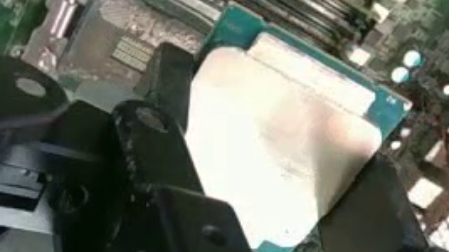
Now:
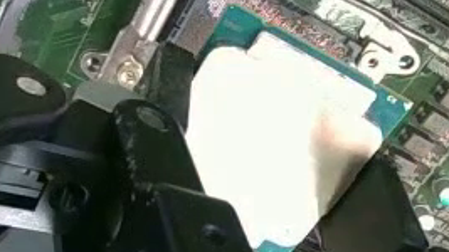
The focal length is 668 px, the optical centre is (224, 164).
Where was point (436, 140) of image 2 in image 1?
hidden
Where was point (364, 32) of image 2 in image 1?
hidden
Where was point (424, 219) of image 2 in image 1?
hidden
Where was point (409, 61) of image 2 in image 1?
hidden
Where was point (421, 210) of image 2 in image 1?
hidden
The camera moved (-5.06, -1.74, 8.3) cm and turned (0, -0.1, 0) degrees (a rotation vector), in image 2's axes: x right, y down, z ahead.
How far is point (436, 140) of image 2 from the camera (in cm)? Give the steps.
In image 1: hidden, so can't triangulate
Depth by eye ≈ 24.9 cm
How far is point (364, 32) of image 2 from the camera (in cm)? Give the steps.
In image 1: hidden, so can't triangulate
Depth by eye ≈ 22.7 cm
